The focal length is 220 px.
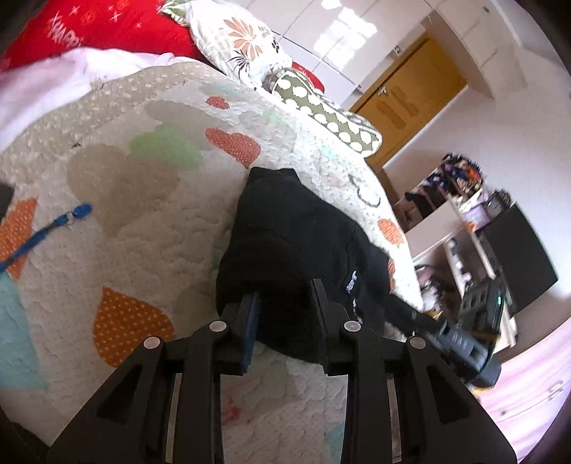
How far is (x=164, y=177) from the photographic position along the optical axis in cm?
19.9

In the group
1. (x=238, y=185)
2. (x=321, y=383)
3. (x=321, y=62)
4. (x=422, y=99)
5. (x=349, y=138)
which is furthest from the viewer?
(x=422, y=99)

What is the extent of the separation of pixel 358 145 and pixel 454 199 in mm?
1588

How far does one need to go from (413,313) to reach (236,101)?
47.0 centimetres

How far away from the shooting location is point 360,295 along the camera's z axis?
7.94 inches

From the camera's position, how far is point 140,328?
115 mm

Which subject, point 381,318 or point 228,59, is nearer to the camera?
point 381,318

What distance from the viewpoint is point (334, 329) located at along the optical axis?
8.0cm

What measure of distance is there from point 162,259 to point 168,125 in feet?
0.67

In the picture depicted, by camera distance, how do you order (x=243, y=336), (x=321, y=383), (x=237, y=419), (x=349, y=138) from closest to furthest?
(x=243, y=336)
(x=237, y=419)
(x=321, y=383)
(x=349, y=138)

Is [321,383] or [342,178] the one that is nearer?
[321,383]

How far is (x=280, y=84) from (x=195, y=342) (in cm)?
66.3

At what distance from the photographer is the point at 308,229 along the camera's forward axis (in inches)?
7.89

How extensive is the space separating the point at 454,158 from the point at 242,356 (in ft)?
7.99

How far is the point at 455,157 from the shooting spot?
5.180 ft

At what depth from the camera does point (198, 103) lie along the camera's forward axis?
12.54 inches

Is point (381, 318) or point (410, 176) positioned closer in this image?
point (381, 318)

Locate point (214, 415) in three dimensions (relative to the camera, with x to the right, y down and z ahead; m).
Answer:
(-0.019, 0.050, 0.043)

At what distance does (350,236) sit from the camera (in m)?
0.23

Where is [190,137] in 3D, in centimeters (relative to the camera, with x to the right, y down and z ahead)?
(-12.5, -13.0, 25.9)

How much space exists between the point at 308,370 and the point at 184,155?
0.27 metres

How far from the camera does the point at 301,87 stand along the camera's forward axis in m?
0.54

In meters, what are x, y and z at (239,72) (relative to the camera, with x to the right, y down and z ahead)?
(-0.119, -0.439, 0.472)
